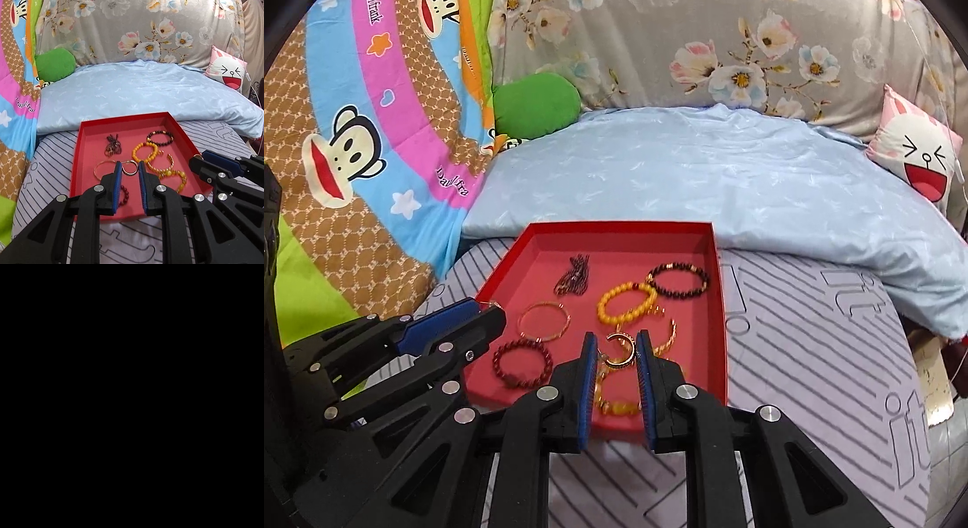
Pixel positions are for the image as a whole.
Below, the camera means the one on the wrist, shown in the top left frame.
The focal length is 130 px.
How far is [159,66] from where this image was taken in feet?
2.89

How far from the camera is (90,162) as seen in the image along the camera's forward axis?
0.27 m

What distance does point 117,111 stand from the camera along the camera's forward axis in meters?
0.37

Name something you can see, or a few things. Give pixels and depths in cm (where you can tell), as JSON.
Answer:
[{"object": "red tray", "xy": [77, 162], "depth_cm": 22.2}, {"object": "pink face pillow", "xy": [229, 70]}, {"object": "light blue quilt", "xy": [140, 89], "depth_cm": 50.3}, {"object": "small gold hoop earring", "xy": [129, 167]}, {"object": "green cushion", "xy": [55, 64], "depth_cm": 66.5}]

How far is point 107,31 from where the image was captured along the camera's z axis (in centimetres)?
71.3

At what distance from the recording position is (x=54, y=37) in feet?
2.09

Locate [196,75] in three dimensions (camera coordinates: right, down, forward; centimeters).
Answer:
(50.7, -44.0, 81.4)

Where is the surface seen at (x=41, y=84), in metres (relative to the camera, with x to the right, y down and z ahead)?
(-0.567, -0.303, 0.594)

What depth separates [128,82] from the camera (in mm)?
570

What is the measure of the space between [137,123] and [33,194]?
0.32 metres

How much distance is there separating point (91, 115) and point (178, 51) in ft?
3.30

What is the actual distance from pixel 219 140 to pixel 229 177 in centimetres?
29.4

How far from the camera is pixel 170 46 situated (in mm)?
857

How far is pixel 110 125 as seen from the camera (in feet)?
1.07

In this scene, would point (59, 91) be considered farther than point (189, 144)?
Yes

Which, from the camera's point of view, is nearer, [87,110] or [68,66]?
[87,110]

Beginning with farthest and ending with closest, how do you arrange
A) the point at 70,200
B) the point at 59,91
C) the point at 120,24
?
1. the point at 120,24
2. the point at 59,91
3. the point at 70,200

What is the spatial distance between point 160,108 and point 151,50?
0.80 meters
